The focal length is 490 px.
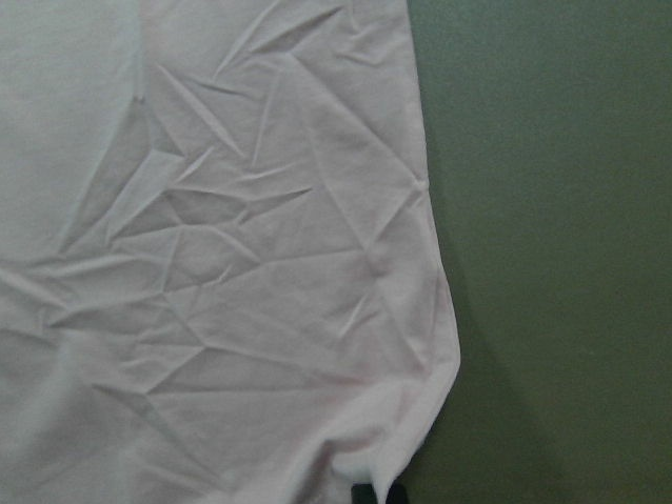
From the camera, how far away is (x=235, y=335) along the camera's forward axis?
0.198 meters

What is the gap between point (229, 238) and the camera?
19.9 centimetres

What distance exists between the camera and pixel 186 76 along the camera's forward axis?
20.3 cm

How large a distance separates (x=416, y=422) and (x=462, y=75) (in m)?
0.136

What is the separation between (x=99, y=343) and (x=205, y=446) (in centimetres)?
6.2

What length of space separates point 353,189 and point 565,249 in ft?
0.278

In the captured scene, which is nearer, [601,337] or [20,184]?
[601,337]

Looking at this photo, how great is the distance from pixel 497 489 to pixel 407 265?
9.3cm

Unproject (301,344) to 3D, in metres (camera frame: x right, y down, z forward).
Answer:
(-0.014, 0.037, 0.195)

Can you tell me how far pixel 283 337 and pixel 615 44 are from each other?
173 mm

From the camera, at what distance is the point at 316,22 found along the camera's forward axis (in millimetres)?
199

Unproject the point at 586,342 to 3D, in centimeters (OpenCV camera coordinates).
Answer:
(9.5, 3.4, 18.5)

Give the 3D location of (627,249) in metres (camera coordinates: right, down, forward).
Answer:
(0.111, -0.001, 0.184)

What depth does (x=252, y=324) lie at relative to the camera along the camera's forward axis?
7.78 inches

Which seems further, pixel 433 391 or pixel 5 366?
pixel 5 366

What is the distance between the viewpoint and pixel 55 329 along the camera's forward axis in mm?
206

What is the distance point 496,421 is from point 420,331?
0.044m

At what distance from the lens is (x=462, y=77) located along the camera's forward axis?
0.631ft

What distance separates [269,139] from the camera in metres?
0.199

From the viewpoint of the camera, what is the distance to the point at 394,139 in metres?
0.194
